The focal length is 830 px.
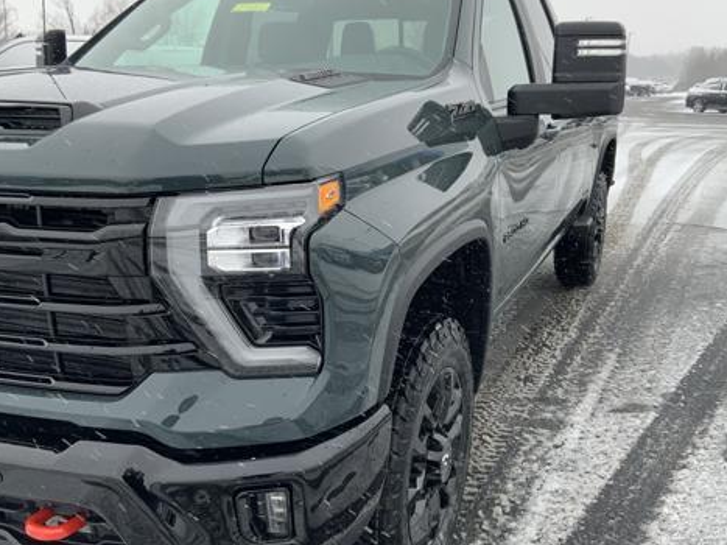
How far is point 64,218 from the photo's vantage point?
1770mm

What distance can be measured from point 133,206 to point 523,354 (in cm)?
314

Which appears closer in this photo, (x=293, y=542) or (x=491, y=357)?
(x=293, y=542)

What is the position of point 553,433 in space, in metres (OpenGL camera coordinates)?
(0.80, -0.68, -3.52)

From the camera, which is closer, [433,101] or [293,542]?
[293,542]

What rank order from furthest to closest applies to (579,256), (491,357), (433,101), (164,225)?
(579,256) > (491,357) > (433,101) > (164,225)

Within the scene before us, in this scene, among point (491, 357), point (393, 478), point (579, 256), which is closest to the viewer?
point (393, 478)

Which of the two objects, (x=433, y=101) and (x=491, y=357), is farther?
(x=491, y=357)

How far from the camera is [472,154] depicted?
266cm

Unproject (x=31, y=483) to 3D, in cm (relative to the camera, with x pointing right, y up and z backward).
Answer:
(-70, -44, -176)

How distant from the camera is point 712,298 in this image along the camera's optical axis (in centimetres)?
556

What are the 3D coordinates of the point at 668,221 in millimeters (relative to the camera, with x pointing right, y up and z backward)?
(3010, 499, -8213)

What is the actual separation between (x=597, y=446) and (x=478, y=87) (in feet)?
5.06

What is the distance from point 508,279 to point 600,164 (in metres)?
2.62

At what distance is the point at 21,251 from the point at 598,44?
1.92m

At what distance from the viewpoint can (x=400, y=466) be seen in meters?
2.13

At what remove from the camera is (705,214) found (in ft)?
28.3

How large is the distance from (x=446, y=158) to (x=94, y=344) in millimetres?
1161

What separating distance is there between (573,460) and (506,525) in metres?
0.60

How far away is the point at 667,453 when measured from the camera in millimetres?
3346

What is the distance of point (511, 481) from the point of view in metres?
3.11

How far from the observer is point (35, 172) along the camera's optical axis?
1.76 m

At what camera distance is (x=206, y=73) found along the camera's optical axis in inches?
109
